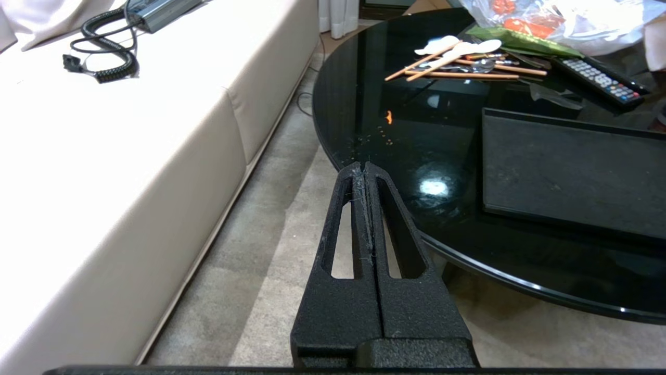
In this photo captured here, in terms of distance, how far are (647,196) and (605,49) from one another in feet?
1.46

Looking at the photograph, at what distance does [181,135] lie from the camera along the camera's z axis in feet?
2.31

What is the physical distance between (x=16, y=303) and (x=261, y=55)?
804 mm

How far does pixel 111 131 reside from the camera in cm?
70.2

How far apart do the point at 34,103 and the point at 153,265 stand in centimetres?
50.3

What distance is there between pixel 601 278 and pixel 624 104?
17.27 inches

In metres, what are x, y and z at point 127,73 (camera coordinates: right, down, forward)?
(-0.523, -0.315, 0.864)

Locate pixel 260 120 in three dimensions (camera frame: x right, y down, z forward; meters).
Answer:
(-0.224, -0.239, 1.075)

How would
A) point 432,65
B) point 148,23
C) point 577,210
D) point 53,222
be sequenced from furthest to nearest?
point 148,23
point 432,65
point 53,222
point 577,210

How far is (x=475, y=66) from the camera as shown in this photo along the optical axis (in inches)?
30.69

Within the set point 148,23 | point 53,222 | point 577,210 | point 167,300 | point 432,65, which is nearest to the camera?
point 577,210

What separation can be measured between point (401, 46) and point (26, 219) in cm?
86.5

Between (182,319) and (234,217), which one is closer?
(182,319)

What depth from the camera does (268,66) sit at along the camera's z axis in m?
1.06

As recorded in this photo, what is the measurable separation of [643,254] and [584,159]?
0.18 m

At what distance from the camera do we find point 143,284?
63.3 cm

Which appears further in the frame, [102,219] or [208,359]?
[208,359]

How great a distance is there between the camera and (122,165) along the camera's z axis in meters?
0.63

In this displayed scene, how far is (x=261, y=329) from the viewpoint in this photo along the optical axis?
0.83 m

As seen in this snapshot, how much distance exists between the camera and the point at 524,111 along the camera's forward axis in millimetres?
661

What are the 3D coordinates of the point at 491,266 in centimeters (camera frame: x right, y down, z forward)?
(20.2, 8.9, 42.7)

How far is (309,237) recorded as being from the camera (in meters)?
1.01

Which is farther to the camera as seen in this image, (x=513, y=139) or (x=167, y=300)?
(x=167, y=300)
